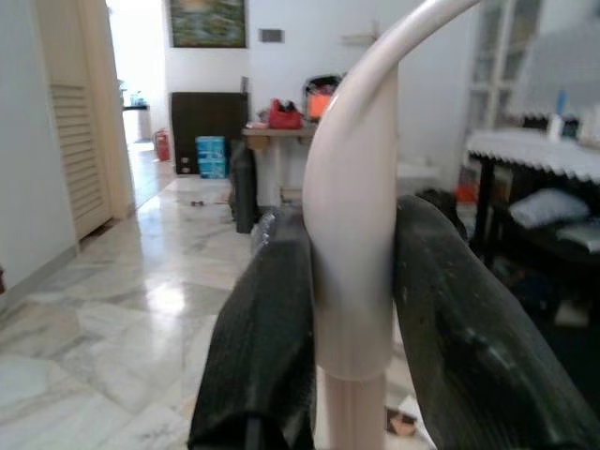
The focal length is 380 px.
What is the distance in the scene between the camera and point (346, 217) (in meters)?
0.079

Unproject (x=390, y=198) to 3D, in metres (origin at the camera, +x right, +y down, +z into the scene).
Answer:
(0.020, -0.004, 0.082)

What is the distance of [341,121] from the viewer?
0.238 ft

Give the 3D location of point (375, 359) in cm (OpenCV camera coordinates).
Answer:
(1.9, 3.6, 9.7)

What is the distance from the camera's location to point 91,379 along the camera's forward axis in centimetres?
114.5

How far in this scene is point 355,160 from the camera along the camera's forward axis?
0.076 metres

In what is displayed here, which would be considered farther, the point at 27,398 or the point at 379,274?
the point at 27,398

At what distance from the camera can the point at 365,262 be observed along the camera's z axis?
0.082 metres

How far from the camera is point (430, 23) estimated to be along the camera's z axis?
65 millimetres

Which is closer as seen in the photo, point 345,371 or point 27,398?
point 345,371

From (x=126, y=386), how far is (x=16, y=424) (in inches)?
10.27

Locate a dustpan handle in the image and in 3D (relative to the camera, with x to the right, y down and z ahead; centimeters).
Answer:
(352, 188), at (1.1, -0.6, 7.7)

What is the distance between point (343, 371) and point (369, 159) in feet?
0.181

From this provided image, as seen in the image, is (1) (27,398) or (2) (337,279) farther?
(1) (27,398)

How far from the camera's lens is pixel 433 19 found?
0.065 meters

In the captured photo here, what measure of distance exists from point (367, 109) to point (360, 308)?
0.146 feet

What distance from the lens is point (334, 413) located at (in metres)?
0.105
